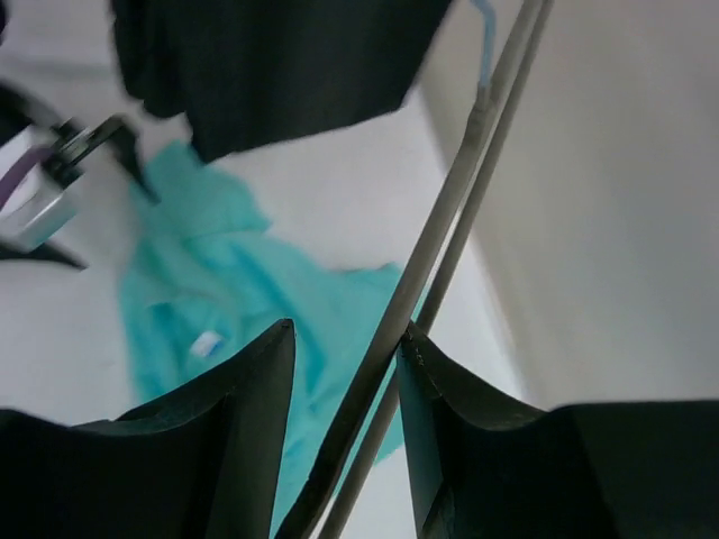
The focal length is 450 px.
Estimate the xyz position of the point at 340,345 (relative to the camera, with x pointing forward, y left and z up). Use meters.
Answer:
(0.502, 0.023, -0.082)

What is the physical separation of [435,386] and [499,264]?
636 millimetres

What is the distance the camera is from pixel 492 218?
0.714 m

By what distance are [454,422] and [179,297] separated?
424 mm

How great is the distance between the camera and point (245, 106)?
0.254 m

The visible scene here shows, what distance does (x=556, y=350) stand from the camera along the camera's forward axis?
2.138 ft

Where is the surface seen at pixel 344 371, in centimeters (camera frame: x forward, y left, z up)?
(51.0, 2.0, -11.3)

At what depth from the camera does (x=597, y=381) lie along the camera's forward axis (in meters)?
0.599

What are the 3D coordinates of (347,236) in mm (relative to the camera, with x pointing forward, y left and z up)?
(588, 19, 48)

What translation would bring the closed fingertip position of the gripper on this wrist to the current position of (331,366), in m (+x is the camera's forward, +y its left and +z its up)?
(0.347, 0.028, -0.086)

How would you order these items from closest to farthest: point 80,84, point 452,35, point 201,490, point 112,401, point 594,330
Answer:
point 201,490, point 112,401, point 80,84, point 594,330, point 452,35

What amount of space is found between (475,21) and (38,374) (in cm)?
75.3

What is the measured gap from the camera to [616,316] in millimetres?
564

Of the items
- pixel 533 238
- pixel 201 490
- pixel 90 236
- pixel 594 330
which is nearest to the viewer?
pixel 201 490

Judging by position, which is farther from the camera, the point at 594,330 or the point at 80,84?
the point at 594,330

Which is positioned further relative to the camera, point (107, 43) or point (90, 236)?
point (107, 43)

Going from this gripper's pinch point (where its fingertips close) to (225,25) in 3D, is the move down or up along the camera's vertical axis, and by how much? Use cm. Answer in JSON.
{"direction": "up", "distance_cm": 13.9}

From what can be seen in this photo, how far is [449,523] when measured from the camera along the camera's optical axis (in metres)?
0.069

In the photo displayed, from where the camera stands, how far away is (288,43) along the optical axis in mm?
235

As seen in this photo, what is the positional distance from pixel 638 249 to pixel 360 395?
0.528m

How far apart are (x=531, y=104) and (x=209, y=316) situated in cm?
52.7

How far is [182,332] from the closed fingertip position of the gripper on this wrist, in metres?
0.343

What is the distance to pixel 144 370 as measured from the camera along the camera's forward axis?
438 millimetres

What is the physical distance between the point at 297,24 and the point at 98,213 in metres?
0.350

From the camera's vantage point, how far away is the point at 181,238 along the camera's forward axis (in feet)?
1.555

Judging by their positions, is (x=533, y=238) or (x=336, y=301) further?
(x=533, y=238)

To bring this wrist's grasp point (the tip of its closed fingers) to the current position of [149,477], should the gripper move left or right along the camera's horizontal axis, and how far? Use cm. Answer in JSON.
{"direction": "left", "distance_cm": 1.9}
